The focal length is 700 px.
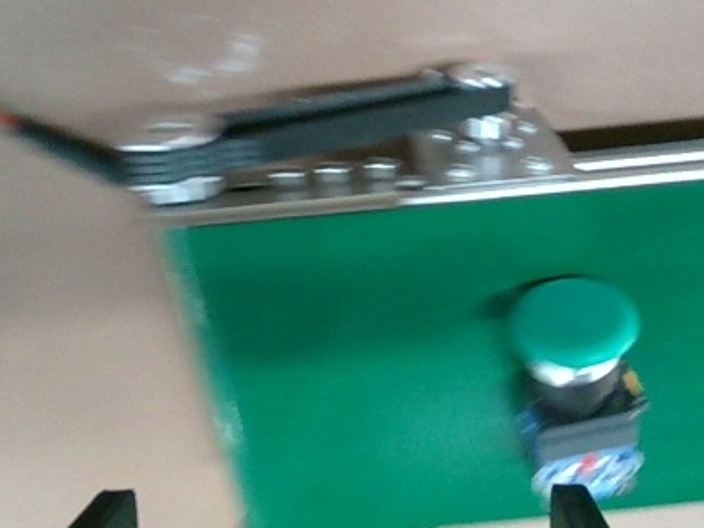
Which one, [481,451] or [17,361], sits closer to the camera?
[481,451]

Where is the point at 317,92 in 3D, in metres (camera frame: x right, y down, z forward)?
(-0.013, -0.065, 0.265)

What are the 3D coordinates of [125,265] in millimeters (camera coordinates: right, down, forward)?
(-97, 1, 304)

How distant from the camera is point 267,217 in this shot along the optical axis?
21.5 cm

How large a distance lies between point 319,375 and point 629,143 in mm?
154

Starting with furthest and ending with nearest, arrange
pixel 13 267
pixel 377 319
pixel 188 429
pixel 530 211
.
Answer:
pixel 188 429, pixel 13 267, pixel 377 319, pixel 530 211

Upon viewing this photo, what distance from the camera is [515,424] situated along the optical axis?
0.255m

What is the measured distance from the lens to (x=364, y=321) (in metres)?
0.235

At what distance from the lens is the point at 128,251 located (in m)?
0.301

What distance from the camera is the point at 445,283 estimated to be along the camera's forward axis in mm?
227

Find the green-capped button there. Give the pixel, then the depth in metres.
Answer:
[582, 384], 0.225 metres

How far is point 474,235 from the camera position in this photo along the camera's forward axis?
0.713ft

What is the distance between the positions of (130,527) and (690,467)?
21.3 cm

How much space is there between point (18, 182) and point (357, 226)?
152mm

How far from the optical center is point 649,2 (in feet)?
0.808

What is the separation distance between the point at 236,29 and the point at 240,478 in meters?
0.169

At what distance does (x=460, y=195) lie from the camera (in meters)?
0.211

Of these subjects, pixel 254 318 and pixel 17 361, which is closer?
pixel 254 318
